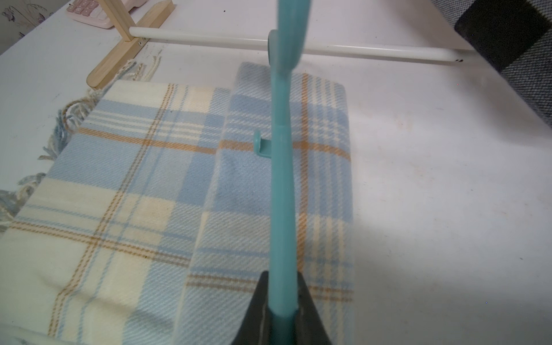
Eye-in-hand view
Q: Tell me by how much the point at x=214, y=148 is farther from the camera than the point at x=187, y=272.
1. 3 cm
2. 5 cm
A: 2
Q: Could you figure out which of the point at x=452, y=147 and the point at x=394, y=289 is farther away?
1. the point at x=394, y=289
2. the point at x=452, y=147
A: 2
Q: what depth is the point at x=139, y=118 at
1. 10 cm
2. 22 cm
3. 47 cm
A: 2
Q: how far away is the point at x=174, y=74 from the camera in this shot
1. 14 cm
2. 55 cm
3. 28 cm
A: 3
Q: Checking: how far is the point at x=214, y=148 from the point at x=139, y=118?
1. 6 cm
2. 10 cm
A: 2
